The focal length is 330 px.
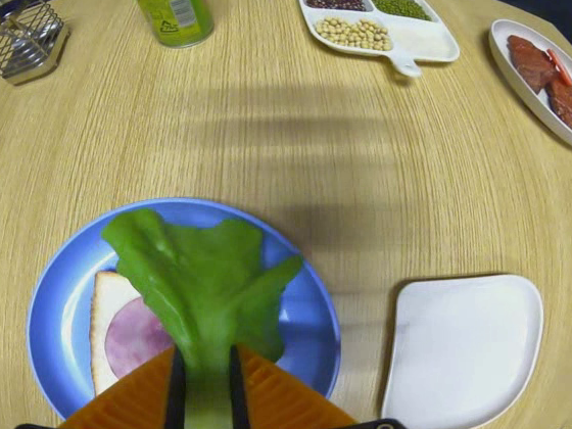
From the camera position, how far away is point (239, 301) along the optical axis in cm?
16.4

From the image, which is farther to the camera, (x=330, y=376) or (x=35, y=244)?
(x=35, y=244)

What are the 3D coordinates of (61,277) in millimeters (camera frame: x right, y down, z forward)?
(-153, 52, 191)

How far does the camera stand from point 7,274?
0.689ft

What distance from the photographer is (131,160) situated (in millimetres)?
246

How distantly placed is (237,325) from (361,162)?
0.161 m

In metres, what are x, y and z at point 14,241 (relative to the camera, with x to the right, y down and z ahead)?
(-0.231, 0.028, 0.220)

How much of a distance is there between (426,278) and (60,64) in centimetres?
43.6

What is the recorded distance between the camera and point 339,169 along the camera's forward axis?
245mm

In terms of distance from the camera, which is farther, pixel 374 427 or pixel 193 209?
pixel 193 209

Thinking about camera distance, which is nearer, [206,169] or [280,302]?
[280,302]

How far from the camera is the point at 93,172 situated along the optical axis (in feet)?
0.794

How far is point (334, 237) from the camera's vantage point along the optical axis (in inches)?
9.04

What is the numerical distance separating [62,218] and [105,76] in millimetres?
175

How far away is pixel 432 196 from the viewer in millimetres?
240

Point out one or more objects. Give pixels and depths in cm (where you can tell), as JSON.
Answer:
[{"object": "leafy greens", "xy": [202, 275]}, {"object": "blue plate", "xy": [59, 316], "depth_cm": 18.8}, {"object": "white tray", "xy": [463, 351], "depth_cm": 20.0}, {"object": "round pink ham slice", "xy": [136, 338], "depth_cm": 17.4}, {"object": "round wooden table", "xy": [279, 132], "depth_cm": 25.5}, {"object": "wire basket", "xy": [18, 35]}]

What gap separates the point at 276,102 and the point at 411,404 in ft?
0.932

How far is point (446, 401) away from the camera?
0.188m
